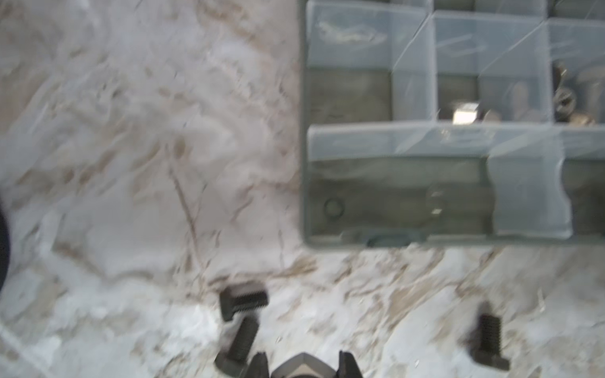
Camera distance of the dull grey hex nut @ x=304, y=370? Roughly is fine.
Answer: 0.08 m.
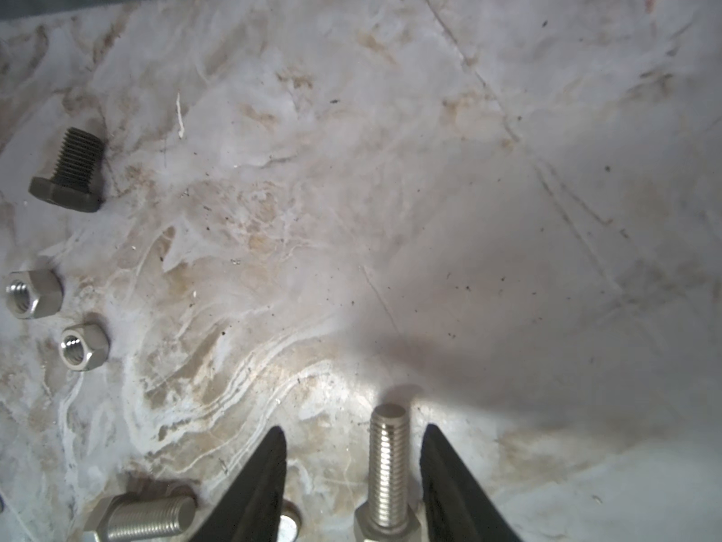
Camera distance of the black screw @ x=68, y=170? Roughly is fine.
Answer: 0.14 m.
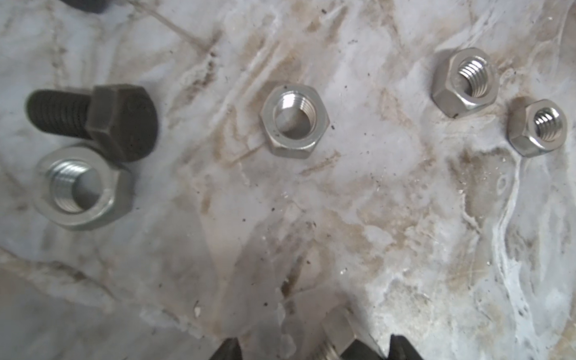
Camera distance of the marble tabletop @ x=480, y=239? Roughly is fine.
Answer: 0.11 m.
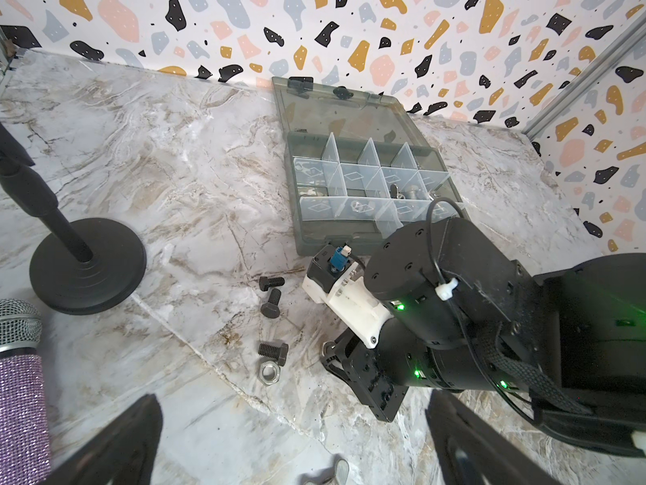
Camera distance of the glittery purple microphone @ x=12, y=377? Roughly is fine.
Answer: 0.20 m.
